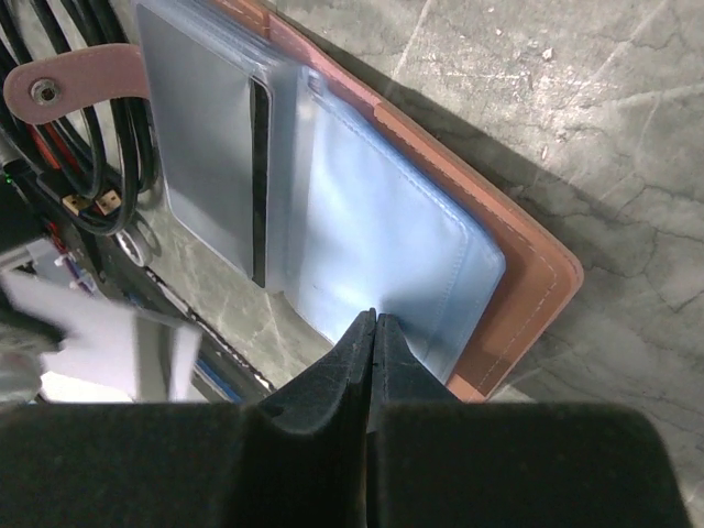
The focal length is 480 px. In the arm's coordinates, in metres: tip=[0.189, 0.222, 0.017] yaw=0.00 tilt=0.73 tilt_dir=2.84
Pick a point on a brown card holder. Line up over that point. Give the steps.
Brown card holder: at (540, 283)
Where the gripper would land: (395, 306)
Gap right in the image ≈ 0.047 m
Gap up in the image ≈ 0.042 m
Image right, in the arm's axes = (cos(yaw), sin(yaw)) = (cos(0.00), sin(0.00)) = (1.000, 0.000)
Image up, in the arm's axes = (-sin(yaw), cos(yaw)) = (0.000, 1.000)
Move = gap right × image right + gap up × image up = 0.047 × (1.000, 0.000) + 0.042 × (0.000, 1.000) = (0.047, 0.042) m
Goal = tip + move = (0.189, 0.222) + (0.047, 0.042) = (0.236, 0.264) m
Distance to move = √(0.047² + 0.042²) = 0.063 m
Lined up already (within 0.02 m)? 0.063 ≥ 0.02, so no
